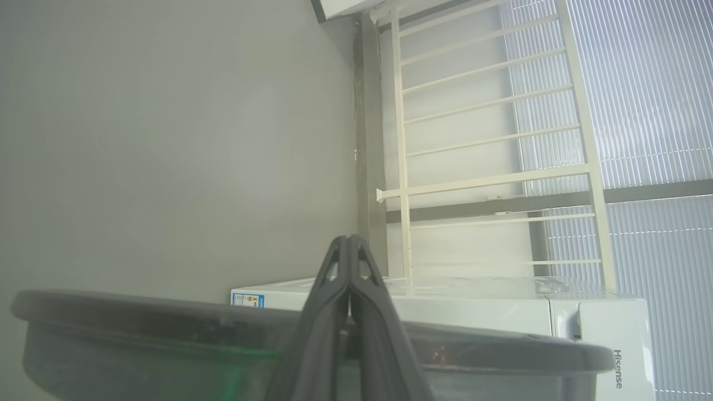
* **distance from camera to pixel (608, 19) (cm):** 95.2
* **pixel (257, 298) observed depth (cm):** 58.9
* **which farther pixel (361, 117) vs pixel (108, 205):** pixel (361, 117)
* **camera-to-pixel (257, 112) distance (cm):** 76.5
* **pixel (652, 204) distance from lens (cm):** 86.4
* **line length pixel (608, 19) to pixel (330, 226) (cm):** 129.3
